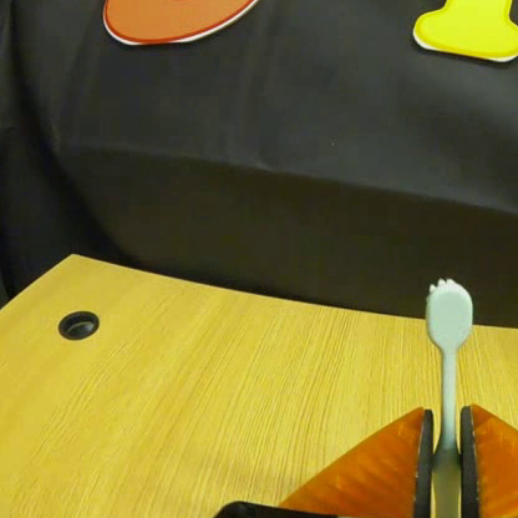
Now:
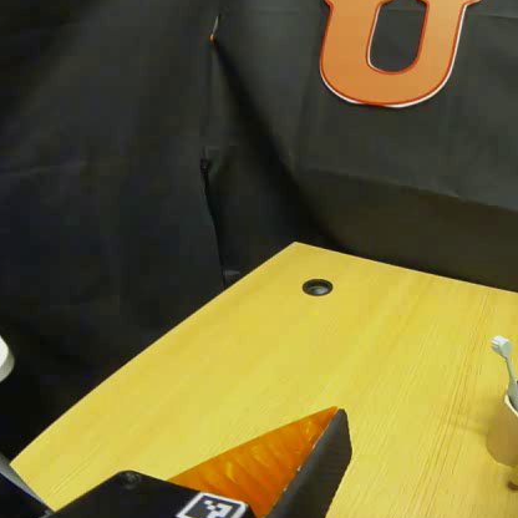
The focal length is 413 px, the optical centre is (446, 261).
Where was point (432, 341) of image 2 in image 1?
[241, 431]
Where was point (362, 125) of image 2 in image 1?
[141, 75]
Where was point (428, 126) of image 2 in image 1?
[229, 63]
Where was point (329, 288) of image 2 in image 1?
[95, 325]
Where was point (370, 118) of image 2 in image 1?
[151, 64]
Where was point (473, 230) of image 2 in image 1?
[299, 224]
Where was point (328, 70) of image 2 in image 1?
[111, 9]
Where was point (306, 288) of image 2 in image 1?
[65, 327]
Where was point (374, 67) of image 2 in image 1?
out of view
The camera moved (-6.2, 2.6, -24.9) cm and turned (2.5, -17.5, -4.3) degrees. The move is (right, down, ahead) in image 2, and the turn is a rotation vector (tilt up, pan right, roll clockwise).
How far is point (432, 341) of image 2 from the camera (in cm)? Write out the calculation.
Same point in image 1: (241, 431)
Lens distortion: too large to triangulate
Estimated depth ≈ 53.1 cm
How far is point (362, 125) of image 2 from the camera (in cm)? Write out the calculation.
Same point in image 1: (141, 75)
Lens distortion: too large to triangulate
Estimated depth ≈ 62.9 cm
